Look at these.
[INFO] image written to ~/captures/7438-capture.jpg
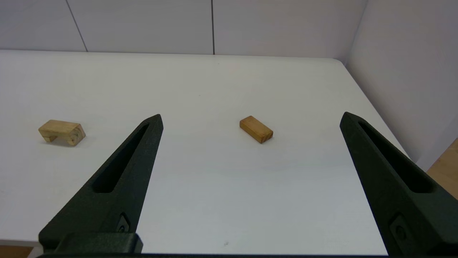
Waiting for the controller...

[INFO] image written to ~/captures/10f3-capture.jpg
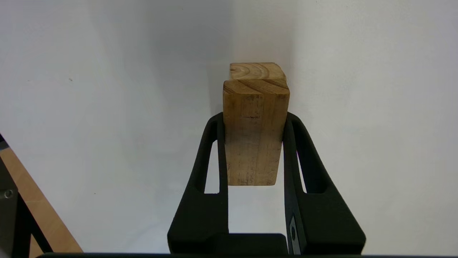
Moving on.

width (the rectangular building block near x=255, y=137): 3.1 cm
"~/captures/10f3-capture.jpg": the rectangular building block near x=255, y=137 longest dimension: 7.3 cm
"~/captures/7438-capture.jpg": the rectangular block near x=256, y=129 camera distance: 43.2 cm
